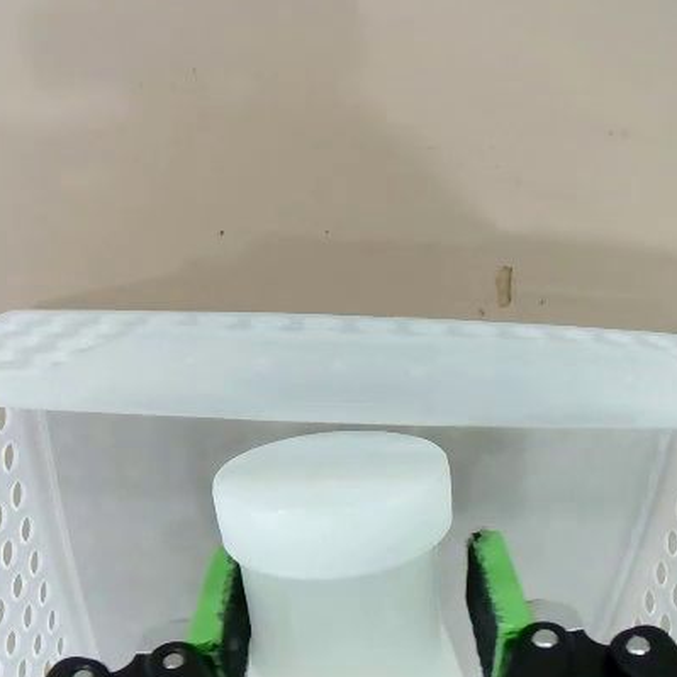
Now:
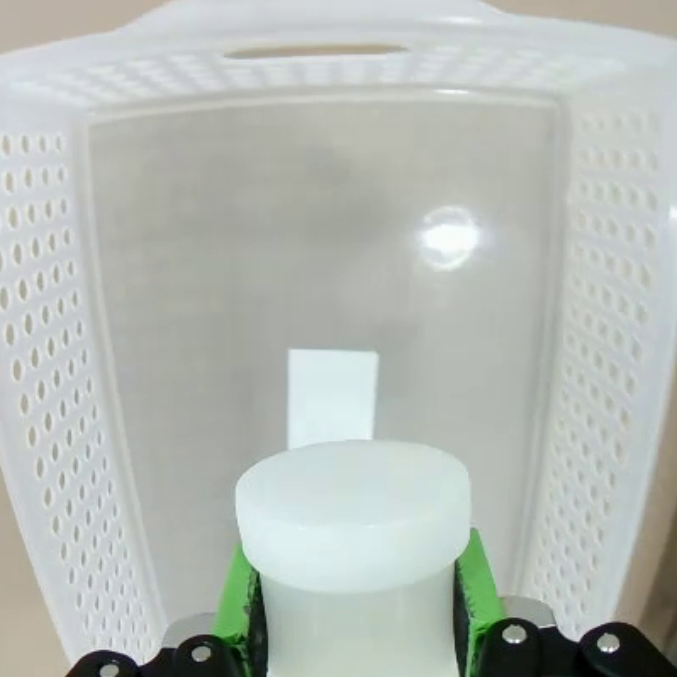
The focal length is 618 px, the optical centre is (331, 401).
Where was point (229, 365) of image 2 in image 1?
hidden
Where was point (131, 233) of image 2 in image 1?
[110, 485]
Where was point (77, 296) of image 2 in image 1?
[42, 557]
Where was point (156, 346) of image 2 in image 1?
[145, 607]
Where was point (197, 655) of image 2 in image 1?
on the gripper
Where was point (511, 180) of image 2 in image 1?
[619, 454]
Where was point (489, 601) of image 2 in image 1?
on the gripper
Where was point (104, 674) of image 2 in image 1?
on the gripper
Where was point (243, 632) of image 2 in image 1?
on the gripper
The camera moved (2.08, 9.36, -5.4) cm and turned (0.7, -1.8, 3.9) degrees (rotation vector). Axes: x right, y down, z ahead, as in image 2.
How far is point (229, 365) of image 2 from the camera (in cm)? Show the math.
In image 1: hidden, so can't triangulate
Depth by eye ≈ 24.3 cm
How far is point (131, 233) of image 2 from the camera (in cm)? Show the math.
In image 1: (110, 485)
Lens distortion: too large to triangulate
Depth by eye ≈ 22.1 cm
